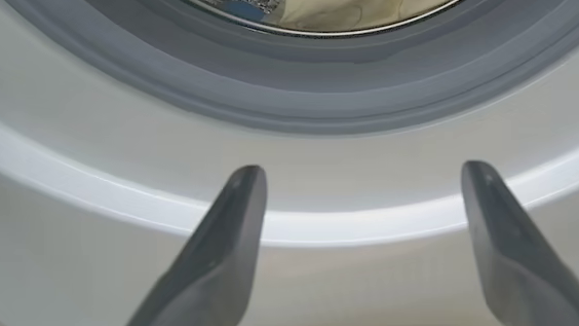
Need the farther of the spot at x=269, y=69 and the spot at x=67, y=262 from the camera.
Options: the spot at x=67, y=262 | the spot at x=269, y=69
the spot at x=67, y=262

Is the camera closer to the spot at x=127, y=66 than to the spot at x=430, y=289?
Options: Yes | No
Yes

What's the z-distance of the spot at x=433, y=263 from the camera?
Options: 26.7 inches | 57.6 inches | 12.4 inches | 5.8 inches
12.4 inches

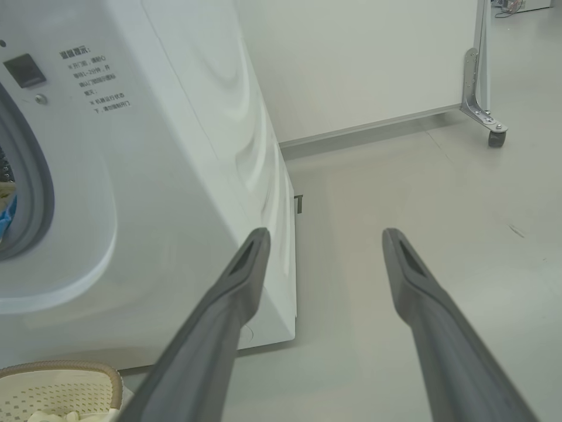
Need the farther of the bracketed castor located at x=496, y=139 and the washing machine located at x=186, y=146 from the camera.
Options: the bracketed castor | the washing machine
the bracketed castor

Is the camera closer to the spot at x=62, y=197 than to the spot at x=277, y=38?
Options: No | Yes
Yes

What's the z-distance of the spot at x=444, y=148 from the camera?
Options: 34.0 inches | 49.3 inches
34.0 inches

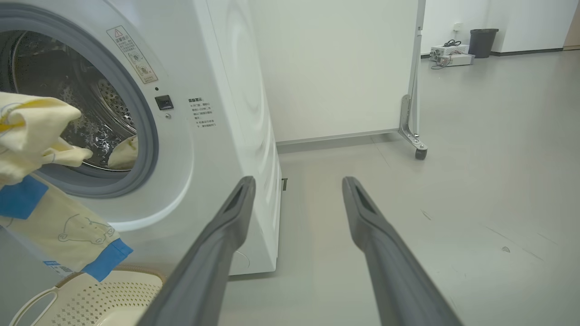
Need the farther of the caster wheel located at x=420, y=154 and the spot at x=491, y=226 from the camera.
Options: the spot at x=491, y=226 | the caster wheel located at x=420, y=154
the caster wheel located at x=420, y=154

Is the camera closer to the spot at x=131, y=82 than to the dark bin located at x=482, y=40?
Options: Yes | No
Yes

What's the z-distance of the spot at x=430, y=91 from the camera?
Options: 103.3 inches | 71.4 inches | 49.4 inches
71.4 inches

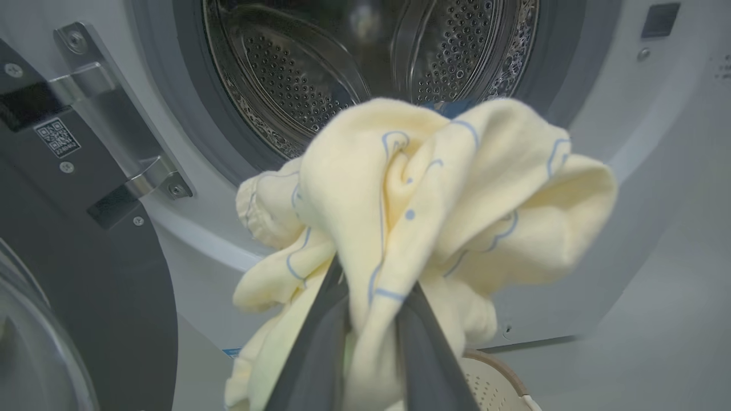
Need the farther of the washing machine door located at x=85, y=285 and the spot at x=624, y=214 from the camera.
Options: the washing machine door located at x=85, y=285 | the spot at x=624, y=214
the spot at x=624, y=214

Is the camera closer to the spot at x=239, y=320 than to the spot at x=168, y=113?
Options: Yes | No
No

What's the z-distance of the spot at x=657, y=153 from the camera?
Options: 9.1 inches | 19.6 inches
9.1 inches

